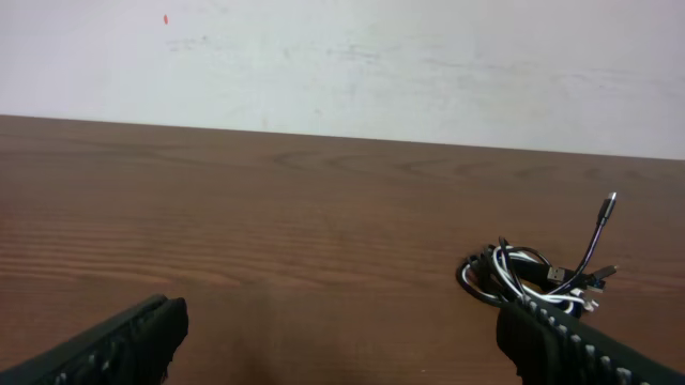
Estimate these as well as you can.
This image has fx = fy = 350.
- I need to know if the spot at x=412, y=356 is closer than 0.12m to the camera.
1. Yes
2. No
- 2
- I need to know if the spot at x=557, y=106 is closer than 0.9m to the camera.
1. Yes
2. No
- 1
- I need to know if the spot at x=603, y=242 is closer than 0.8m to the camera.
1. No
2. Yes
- 2
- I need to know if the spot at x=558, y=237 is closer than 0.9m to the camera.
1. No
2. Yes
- 2
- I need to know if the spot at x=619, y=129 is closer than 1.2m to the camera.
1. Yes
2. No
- 1
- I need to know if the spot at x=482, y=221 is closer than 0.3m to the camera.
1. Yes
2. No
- 2
